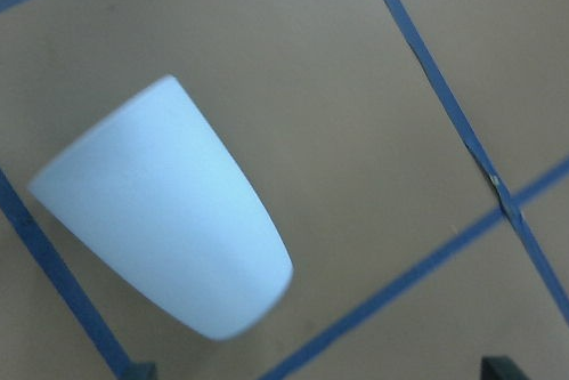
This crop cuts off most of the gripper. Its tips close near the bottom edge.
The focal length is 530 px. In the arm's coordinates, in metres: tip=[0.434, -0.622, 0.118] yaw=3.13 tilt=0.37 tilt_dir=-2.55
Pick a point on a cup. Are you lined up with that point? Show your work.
Cup: at (148, 187)
Where the gripper would land: (254, 331)
Gap right in the picture ≈ -0.047 m
Gap up in the picture ≈ 0.060 m
Picture right, in the arm's axes = (cos(yaw), sin(yaw)) = (cos(3.13), sin(3.13)) = (-1.000, 0.012)
Picture up, in the arm's axes = (-sin(yaw), cos(yaw)) = (-0.012, -1.000)
Move = gap right × picture right + gap up × picture up = -0.047 × (-1.000, 0.012) + 0.060 × (-0.012, -1.000) = (0.046, -0.061) m
Target = tip + move = (0.434, -0.622) + (0.046, -0.061) = (0.480, -0.683) m
Length of the move = √(0.046² + (-0.061)²) = 0.076 m
Lined up (within 0.02 m)? 0.076 ≥ 0.02, so no
